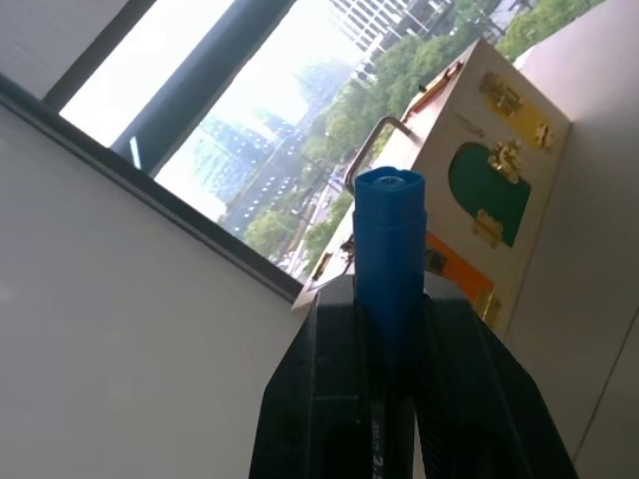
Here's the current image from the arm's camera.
**The blue-capped pen at (389, 253) — depth, in cm?**
Somewhere near 7.5 cm.

**How far is the point at (517, 83) from where the picture was taken, in cm?**
Depth: 40.6 cm.

**What's the length of the vector from the point at (361, 276) to the blue-capped pen at (389, 253), in cm?**
Somewhere around 0.7 cm.

**Depth ordering question: the point at (555, 182) in front of the point at (361, 276) relative to the camera?**
No

**Report the depth value at the point at (415, 334). Answer in cm.**
Roughly 7.9 cm from the viewpoint.

**From the point at (490, 172), how far is the point at (517, 83), in cm?**
My estimate is 10.2 cm.

